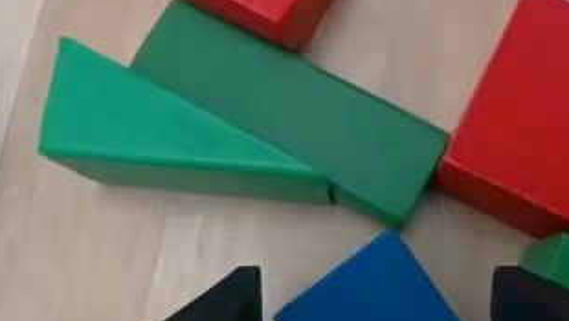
Operator: Tell which is farther away: point (566, 120) or point (19, 270). Format: JSON
Robot: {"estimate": "point (19, 270)"}
Operator: Tell which is farther away: point (531, 142) or point (487, 54). Format: JSON
Robot: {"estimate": "point (487, 54)"}
Operator: From where this photo was taken, how far away is point (555, 112) in mm? Format: JSON
Robot: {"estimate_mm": 125}
Operator: If I'm looking through this camera, how far away is point (351, 101) in mm? Format: JSON
Robot: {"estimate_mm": 134}
Operator: At what distance from the camera does point (386, 226) appear in mm? Format: JSON
Robot: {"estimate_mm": 141}
Operator: how far is point (351, 101) from point (555, 112) in real life
Report lengths in mm. Format: JSON
Robot: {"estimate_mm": 44}
